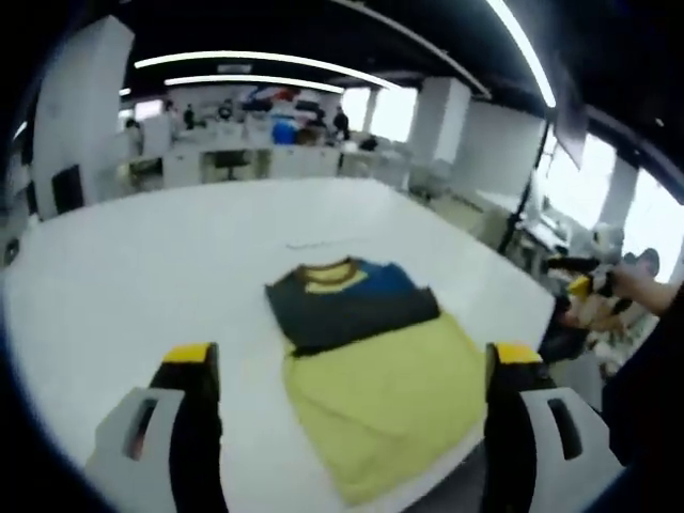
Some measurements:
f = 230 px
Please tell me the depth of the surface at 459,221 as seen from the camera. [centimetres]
about 351.6 centimetres
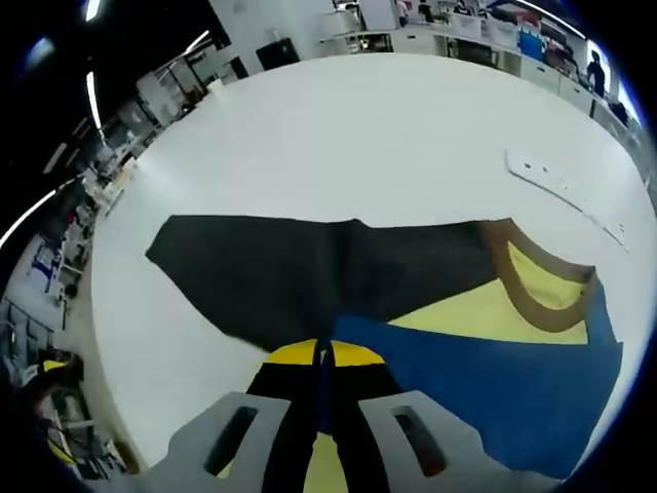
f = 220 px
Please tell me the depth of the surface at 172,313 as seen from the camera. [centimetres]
about 20.1 centimetres
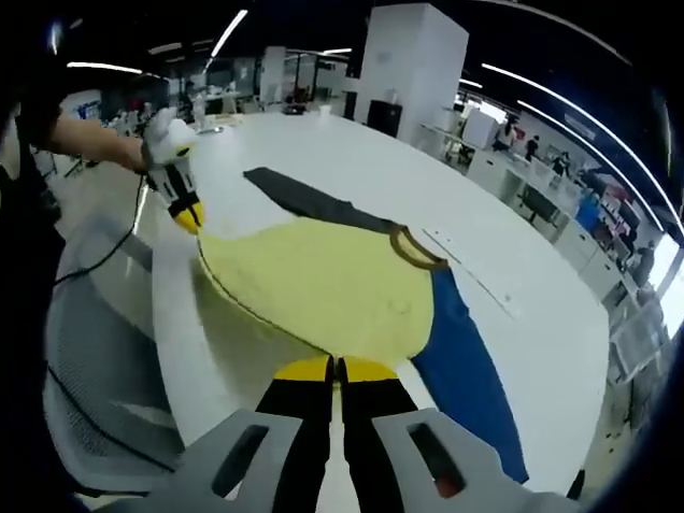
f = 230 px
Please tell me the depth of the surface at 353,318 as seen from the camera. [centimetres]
about 31.4 centimetres
